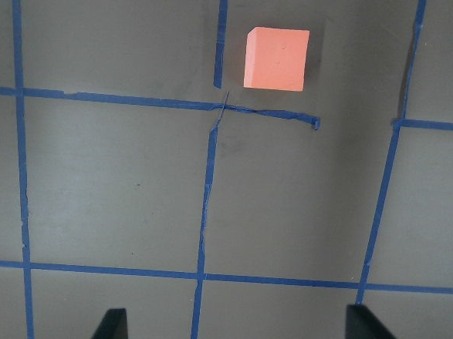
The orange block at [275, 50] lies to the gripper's right.
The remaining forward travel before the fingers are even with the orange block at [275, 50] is 24.0 cm.
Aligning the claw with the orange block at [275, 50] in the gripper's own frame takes 5.8 cm to the right and 17.8 cm up.
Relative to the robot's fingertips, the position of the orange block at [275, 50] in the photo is higher.
